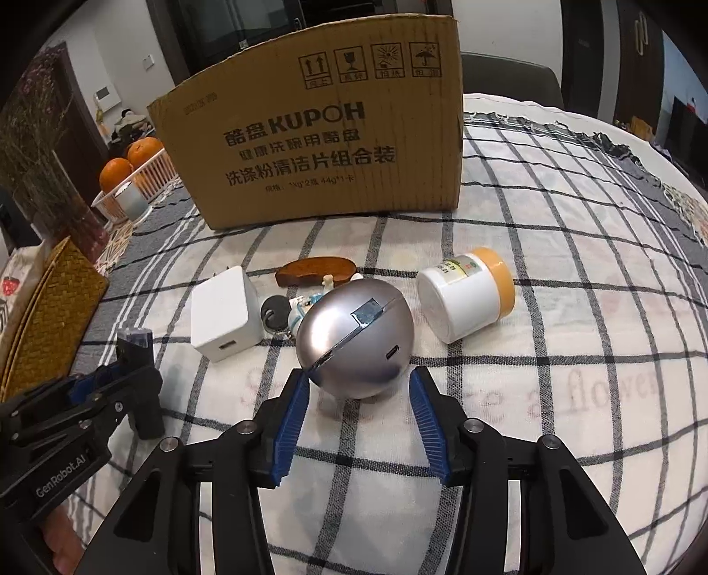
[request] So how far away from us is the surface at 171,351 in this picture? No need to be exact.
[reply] 17 cm or so.
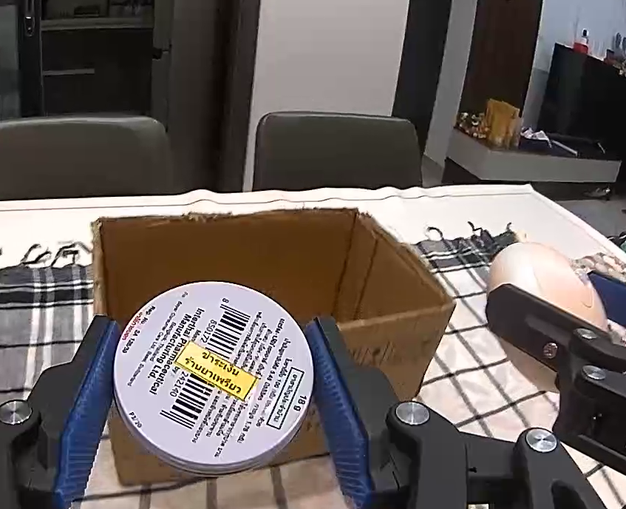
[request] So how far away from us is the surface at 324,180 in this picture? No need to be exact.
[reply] 85 cm or so.
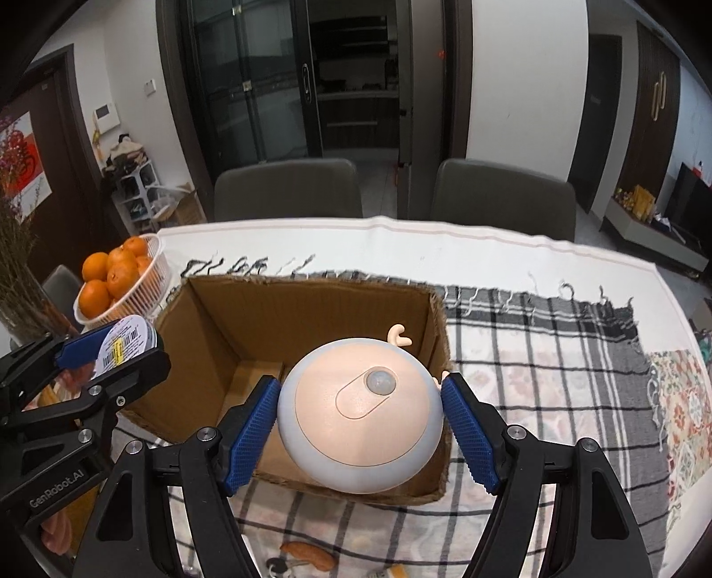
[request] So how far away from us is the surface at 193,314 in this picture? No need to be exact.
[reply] 24 cm or so.
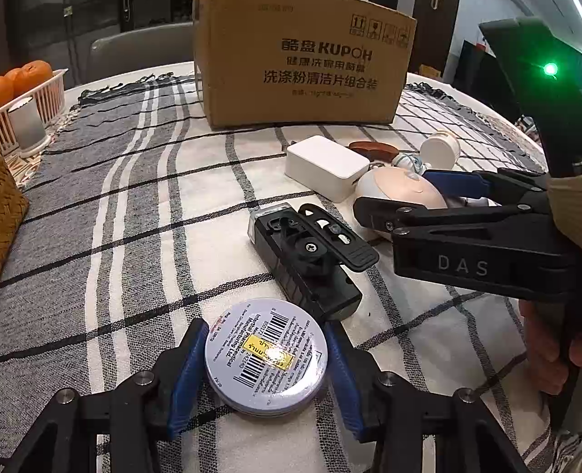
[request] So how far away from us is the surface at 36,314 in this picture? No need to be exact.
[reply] 10 cm or so.
